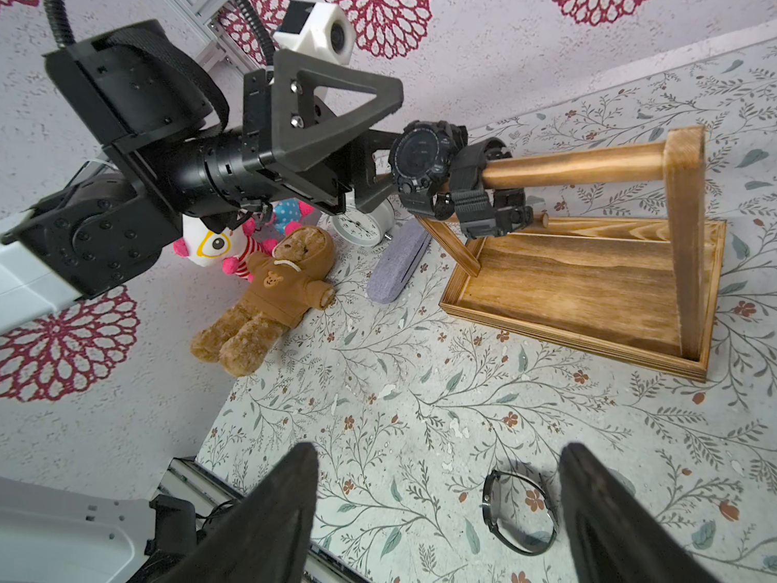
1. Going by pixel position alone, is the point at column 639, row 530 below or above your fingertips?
In the photo, the point at column 639, row 530 is below the fingertips.
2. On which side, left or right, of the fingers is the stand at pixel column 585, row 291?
Right for the stand at pixel column 585, row 291.
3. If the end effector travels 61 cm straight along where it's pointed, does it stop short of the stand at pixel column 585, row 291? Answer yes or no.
No
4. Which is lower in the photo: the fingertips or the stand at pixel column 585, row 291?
The fingertips are lower in the photo.
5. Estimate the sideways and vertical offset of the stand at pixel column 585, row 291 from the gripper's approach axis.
Shift 17.2 cm to the right and 12.0 cm down.
